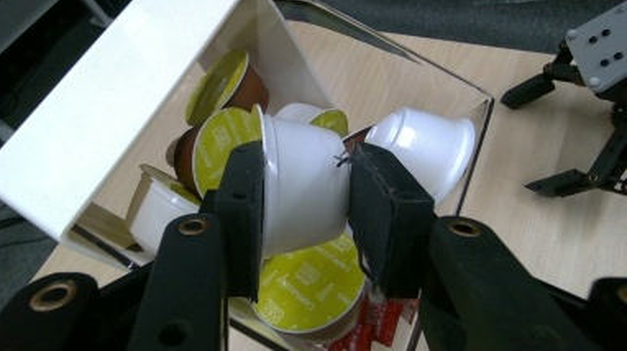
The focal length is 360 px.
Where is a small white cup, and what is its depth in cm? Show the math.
Pixel: (430, 141)
Edges: (396, 111), (462, 172)
Size in the image = √((462 - 396)² + (172 - 111)²) = 90 px
Physical size ≈ 3.8 cm
Distance = focal length × physical size / size in the image = 360 × 3.8 / 90 = 15.2 cm
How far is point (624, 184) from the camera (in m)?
0.265
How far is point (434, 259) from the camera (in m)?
0.070
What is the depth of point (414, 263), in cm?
7.8
